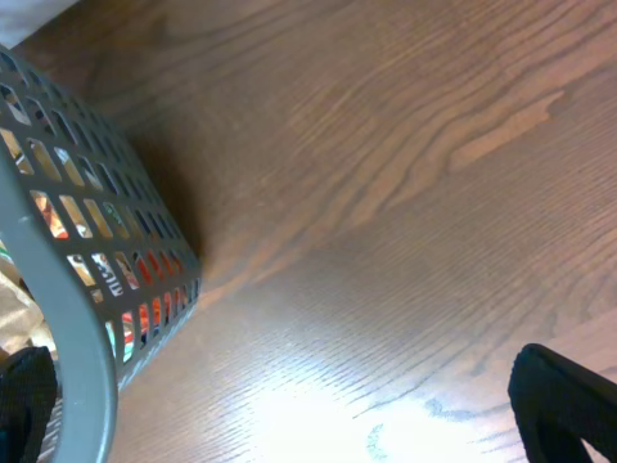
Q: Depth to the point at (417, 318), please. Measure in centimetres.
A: Somewhere near 40.9 cm.
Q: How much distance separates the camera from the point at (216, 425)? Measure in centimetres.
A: About 42.9 cm.
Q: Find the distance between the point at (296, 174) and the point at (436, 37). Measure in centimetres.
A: Straight line: 18.5 cm.
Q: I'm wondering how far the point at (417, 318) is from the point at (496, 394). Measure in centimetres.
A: I'd say 10.3 cm.
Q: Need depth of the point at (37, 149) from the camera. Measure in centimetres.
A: I'd estimate 21.1 cm.
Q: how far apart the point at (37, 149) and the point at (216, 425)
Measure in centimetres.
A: My estimate is 33.0 cm.
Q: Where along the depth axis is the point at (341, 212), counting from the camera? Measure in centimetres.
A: Looks like 41.2 cm.
